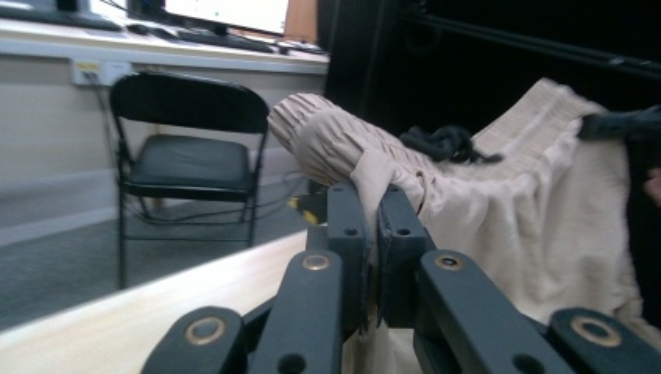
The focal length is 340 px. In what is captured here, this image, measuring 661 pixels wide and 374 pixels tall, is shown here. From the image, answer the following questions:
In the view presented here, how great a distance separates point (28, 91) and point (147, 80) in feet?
1.870

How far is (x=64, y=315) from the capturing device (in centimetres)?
37.1

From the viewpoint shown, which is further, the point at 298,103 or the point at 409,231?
the point at 298,103

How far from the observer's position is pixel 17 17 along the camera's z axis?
3.923 ft

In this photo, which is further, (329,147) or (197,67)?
(197,67)

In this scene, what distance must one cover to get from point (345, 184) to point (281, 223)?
5.494ft

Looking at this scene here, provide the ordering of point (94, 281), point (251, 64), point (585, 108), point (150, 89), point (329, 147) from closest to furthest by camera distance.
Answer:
point (329, 147) < point (585, 108) < point (150, 89) < point (94, 281) < point (251, 64)

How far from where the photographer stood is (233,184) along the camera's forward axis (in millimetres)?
1157

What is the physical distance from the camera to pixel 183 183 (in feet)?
3.603

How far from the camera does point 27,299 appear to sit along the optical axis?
1.116 meters

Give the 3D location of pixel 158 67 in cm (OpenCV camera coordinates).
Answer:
(-69.1, -47.9, 134.7)

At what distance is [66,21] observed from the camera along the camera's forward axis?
1289mm

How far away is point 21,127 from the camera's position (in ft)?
3.796

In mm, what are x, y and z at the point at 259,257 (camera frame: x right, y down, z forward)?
(-108, 107, 514)

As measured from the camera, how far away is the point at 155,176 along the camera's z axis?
3.571 ft

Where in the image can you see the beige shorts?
[501,204]

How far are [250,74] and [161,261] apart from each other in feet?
3.130

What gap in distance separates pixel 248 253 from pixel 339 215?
0.458 metres

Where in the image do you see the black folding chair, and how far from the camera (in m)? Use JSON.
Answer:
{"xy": [187, 148], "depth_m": 1.306}
